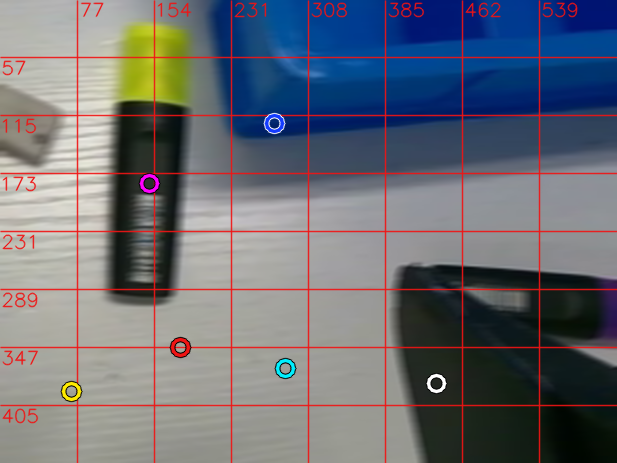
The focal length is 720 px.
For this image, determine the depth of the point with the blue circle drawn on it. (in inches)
11.1 in.

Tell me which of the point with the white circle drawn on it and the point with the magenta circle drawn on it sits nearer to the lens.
The point with the white circle drawn on it.

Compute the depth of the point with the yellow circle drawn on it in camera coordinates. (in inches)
10.1 in.

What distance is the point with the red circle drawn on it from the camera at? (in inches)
10.8 in.

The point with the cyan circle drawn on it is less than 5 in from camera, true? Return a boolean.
False

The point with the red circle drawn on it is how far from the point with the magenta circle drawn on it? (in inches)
2.5 in.

